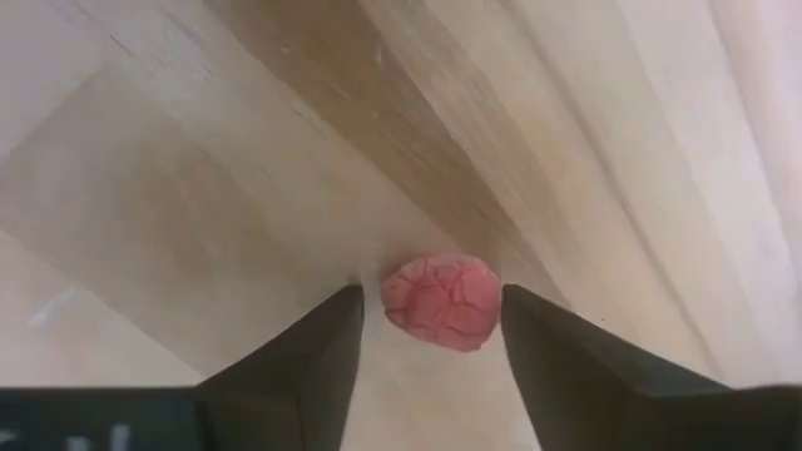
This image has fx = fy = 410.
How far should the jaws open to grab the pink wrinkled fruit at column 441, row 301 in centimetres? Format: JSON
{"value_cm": 2.8}
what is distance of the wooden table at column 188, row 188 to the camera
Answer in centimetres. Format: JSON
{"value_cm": 9.1}
